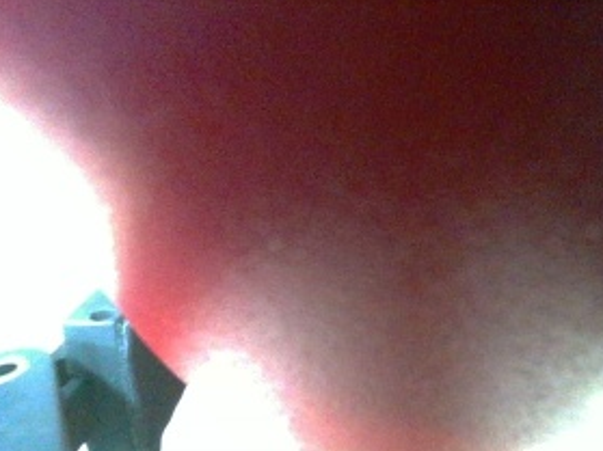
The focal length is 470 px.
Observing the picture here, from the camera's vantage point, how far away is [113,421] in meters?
0.073

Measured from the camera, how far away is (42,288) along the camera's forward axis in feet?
0.531

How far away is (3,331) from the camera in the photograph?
0.151 metres

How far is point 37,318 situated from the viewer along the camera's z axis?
15.3 centimetres

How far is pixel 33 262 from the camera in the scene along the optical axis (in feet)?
0.558

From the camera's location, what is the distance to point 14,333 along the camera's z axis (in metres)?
0.149

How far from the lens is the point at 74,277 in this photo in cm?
16.4
